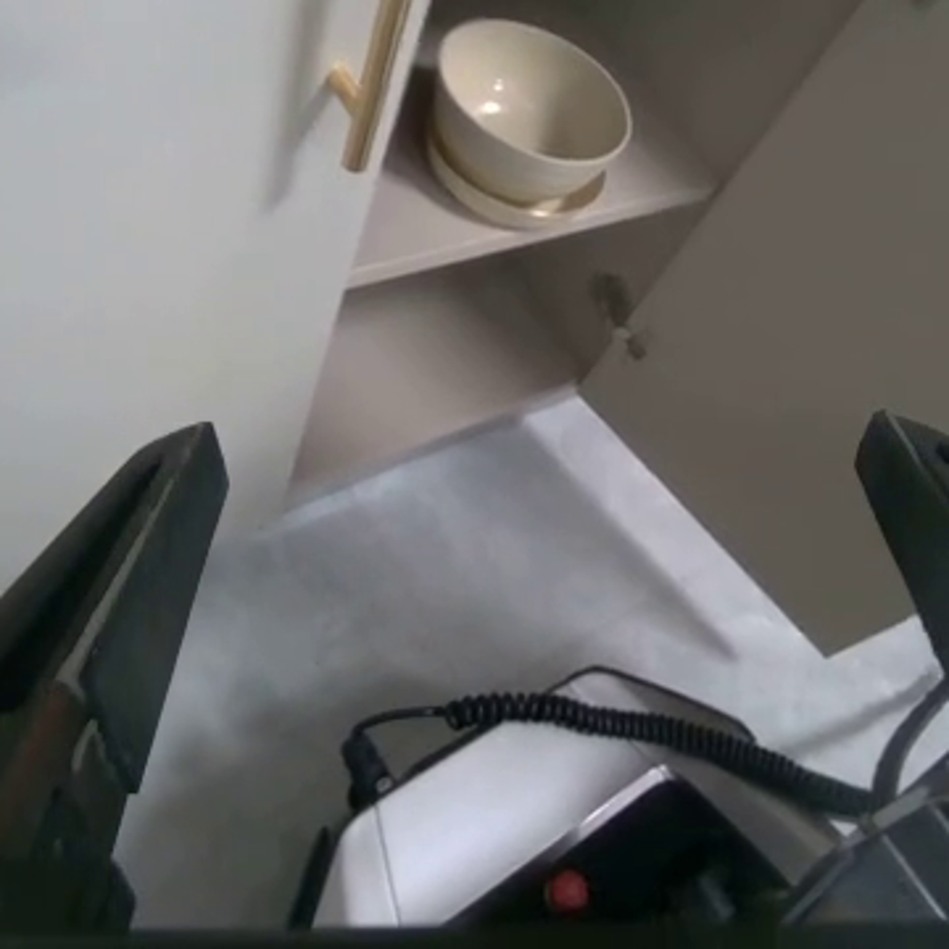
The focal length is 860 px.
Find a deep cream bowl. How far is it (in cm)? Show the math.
Location: (528, 104)
Endpoints: (438, 72), (610, 158)
Size in pixels = sqrt((610 - 438)^2 + (158 - 72)^2) = 192 px
Real size ≈ 14.1 cm
Depth = focal length * real size / size in pixels = 860 * 14.1 / 192 = 63.2 cm
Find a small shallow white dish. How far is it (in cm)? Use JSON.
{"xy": [552, 212], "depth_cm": 64.1}
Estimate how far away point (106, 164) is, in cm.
35.2
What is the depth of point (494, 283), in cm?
100.8
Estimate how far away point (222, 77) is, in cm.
34.7
